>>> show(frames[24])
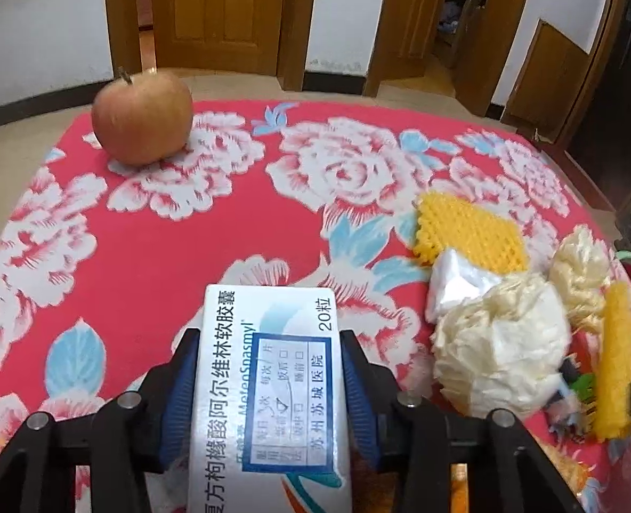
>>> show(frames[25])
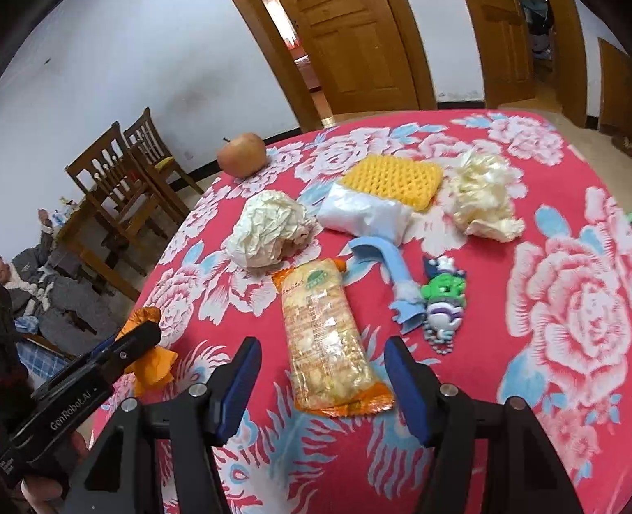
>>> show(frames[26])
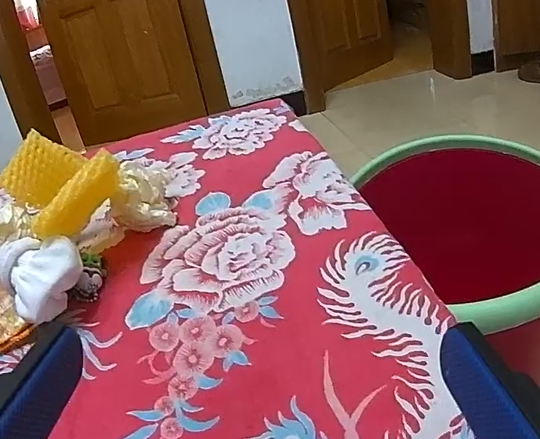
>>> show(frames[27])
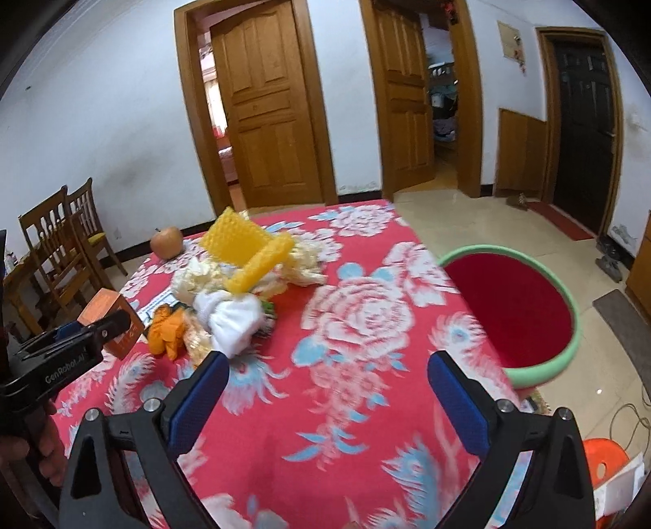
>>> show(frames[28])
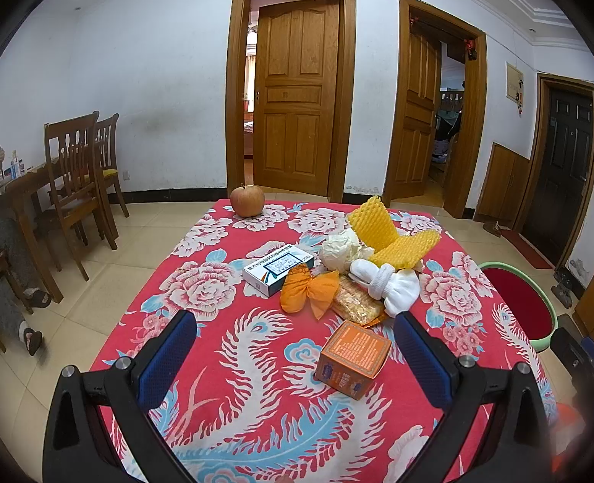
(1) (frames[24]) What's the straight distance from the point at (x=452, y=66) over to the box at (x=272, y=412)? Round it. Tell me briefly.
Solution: It's about 350 cm.
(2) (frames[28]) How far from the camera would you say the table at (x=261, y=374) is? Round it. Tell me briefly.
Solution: 19 cm from the camera.
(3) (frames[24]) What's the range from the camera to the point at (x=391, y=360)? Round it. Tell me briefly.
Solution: That's 14 cm.
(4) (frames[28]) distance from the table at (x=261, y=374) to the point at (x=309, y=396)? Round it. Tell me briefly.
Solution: ~5 cm
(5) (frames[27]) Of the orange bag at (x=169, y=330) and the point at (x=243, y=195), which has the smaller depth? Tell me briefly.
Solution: Closer: the orange bag at (x=169, y=330)
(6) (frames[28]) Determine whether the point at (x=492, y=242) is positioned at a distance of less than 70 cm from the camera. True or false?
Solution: False.
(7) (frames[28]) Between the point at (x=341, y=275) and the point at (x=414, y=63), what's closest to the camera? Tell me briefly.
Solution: The point at (x=341, y=275).
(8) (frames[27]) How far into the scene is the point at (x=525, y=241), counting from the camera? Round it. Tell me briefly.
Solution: It's roughly 127 cm from the lens.
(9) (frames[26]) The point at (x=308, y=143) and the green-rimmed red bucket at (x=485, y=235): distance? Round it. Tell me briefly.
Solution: About 22 cm apart.
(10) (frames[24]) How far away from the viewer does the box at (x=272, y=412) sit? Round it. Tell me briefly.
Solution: Roughly 9 cm from the viewpoint.
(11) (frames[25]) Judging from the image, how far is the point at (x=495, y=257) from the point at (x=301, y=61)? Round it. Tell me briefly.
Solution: I get 284 cm.
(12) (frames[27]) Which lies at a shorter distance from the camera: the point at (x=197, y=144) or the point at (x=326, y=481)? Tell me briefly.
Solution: the point at (x=326, y=481)
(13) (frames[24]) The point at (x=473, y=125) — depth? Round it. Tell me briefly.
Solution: It's roughly 35 cm from the lens.
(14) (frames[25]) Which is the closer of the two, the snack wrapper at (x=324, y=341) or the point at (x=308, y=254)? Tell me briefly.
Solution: The snack wrapper at (x=324, y=341) is in front.
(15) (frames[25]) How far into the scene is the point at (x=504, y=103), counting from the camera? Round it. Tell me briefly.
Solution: Depth: 129 cm.
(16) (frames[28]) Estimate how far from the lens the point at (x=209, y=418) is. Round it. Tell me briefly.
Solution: Somewhere near 14 cm.
